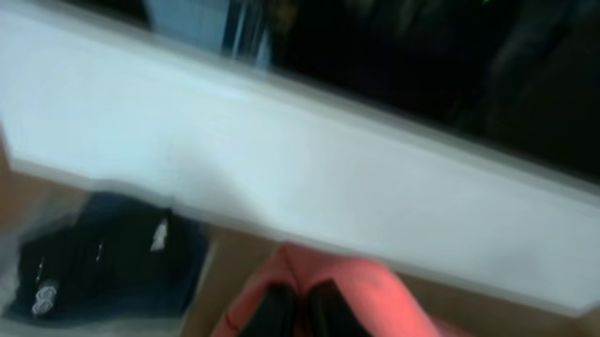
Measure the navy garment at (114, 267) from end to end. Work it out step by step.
Real span ~ 33.2 cm
Opposite edges: (21, 246), (194, 286)
Apparent span = sqrt((194 - 21)**2 + (286 - 246)**2) = 178 px
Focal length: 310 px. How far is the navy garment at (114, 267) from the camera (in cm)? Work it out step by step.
Depth = focal length * real span / apparent span = 310 * 33.2 / 178 = 57.8 cm
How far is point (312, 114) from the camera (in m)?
0.57
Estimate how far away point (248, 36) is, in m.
0.57
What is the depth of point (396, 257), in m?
0.78
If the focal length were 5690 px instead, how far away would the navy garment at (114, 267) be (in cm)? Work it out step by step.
Depth = focal length * real span / apparent span = 5690 * 33.2 / 178 = 1061.3 cm
